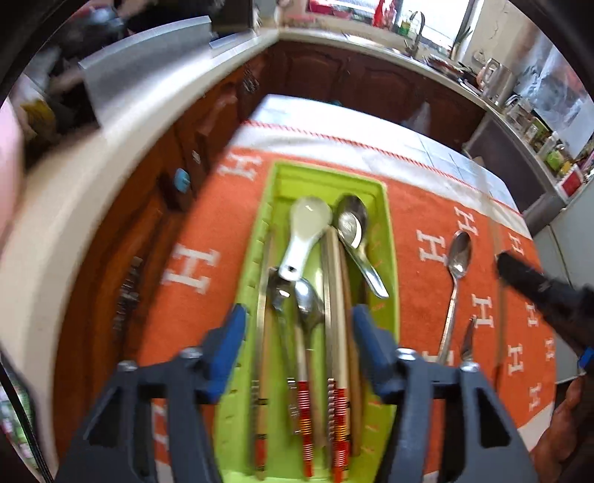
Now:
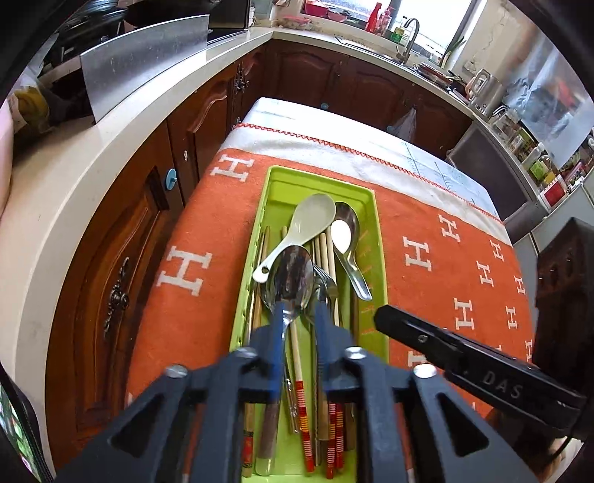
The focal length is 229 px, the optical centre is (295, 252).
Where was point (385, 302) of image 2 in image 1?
[396, 300]
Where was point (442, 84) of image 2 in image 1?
[453, 76]
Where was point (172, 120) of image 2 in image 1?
[180, 124]
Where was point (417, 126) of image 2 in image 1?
[431, 119]
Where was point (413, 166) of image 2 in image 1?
[427, 159]
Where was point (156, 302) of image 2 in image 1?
[162, 301]
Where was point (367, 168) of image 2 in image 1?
[378, 161]
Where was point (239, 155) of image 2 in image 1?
[246, 152]
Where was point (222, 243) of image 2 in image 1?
[229, 240]
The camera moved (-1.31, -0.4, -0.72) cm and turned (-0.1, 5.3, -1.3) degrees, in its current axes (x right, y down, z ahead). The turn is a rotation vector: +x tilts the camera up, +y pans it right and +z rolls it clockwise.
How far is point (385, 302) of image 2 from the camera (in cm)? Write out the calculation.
Match in image 1: (396, 300)
Lens distortion: too large to triangulate
Depth by eye ≈ 17.3 cm
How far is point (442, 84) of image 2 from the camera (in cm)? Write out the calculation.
Match in image 1: (453, 76)
Lens distortion: too large to triangulate
Depth by eye ≈ 82.4 cm
